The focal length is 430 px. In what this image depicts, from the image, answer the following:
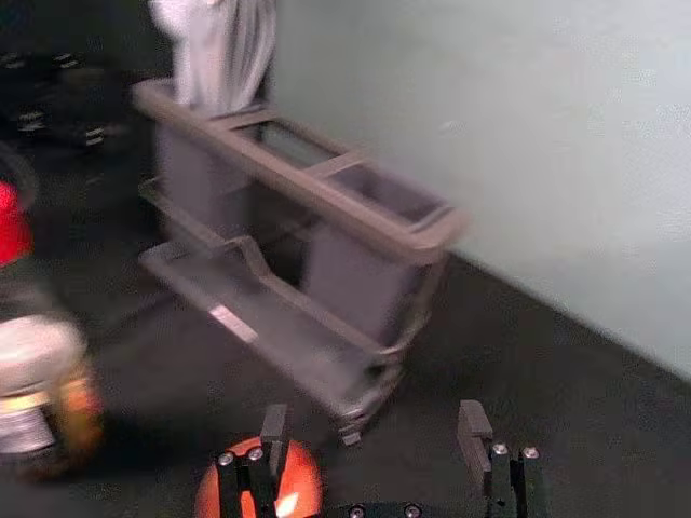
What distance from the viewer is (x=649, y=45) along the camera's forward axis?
561 mm

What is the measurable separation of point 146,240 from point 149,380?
6.29 inches

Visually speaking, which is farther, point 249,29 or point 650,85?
point 650,85

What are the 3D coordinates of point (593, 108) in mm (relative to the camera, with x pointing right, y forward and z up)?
(369, 625, 225)

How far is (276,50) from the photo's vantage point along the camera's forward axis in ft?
2.942

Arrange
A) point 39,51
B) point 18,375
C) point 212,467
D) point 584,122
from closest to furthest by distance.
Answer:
point 18,375
point 212,467
point 584,122
point 39,51

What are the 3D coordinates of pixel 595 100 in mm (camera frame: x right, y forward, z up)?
(369, 619, 234)

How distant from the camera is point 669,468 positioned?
33.9cm

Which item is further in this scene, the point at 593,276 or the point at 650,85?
the point at 593,276

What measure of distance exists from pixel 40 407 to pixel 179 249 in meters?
0.207

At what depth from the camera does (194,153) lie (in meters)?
0.294

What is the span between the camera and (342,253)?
0.251 meters

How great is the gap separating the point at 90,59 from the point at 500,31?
697 mm

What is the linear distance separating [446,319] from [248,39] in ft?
0.955

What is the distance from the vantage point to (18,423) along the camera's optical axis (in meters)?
0.195

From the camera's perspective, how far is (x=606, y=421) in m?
0.358

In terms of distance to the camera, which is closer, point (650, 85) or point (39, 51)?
point (650, 85)

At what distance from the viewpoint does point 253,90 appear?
0.288 metres

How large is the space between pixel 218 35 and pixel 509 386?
0.350 m

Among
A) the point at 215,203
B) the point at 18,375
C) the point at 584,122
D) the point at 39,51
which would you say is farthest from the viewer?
the point at 39,51

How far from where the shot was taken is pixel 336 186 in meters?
0.233

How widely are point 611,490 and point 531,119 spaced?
548 millimetres

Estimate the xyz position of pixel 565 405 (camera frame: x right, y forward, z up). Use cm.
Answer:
(18.9, 36.1, -12.5)
